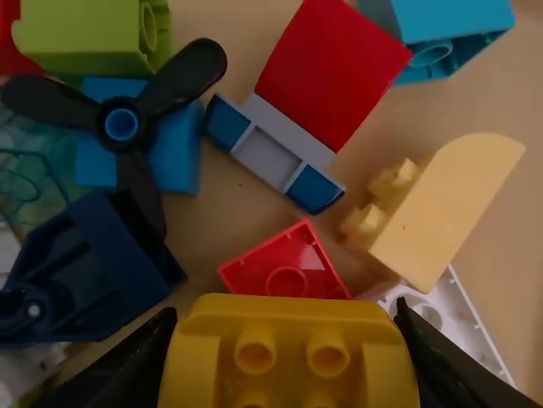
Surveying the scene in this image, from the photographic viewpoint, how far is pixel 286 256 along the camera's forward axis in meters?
0.105

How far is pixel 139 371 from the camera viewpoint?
0.061 metres

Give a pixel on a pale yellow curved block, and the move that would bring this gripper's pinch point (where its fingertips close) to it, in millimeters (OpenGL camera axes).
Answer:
[449, 208], offset (44, 34, 8)

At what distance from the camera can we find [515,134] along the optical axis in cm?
12.2

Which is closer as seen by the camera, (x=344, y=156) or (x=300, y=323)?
(x=300, y=323)

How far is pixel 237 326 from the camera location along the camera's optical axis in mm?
75

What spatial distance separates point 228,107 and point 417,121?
2.72 inches

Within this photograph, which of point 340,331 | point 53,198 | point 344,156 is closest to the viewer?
point 340,331

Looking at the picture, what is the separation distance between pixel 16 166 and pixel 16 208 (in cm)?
1.5

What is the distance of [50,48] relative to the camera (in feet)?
0.275

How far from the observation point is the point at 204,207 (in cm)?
11.6

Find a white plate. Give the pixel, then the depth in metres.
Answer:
(462, 327), 0.110 metres

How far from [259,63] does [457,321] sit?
11.3cm

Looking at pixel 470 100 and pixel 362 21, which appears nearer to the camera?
pixel 362 21

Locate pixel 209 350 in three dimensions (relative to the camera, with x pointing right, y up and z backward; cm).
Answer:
(-1.5, -3.2, -7.3)

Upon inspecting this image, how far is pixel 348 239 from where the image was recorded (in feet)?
0.352

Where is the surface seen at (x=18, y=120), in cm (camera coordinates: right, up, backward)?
(-7.5, 2.5, -9.4)

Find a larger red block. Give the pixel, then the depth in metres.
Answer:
[335,64], 0.092 metres

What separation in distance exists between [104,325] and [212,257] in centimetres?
4.1

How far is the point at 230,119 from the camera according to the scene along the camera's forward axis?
10.1 cm
